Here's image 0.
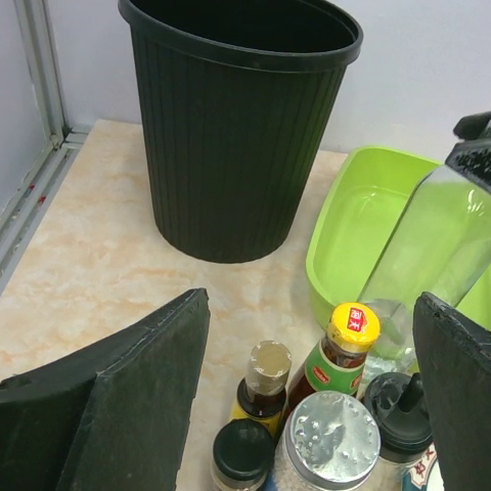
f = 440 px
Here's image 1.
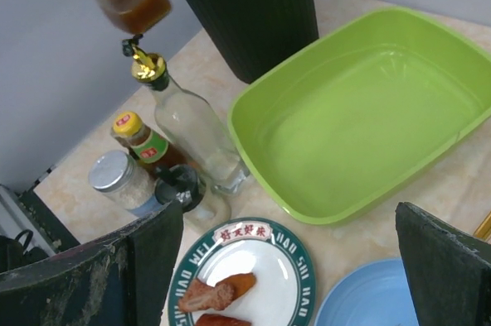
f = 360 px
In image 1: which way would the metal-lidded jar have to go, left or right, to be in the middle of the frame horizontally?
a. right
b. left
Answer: a
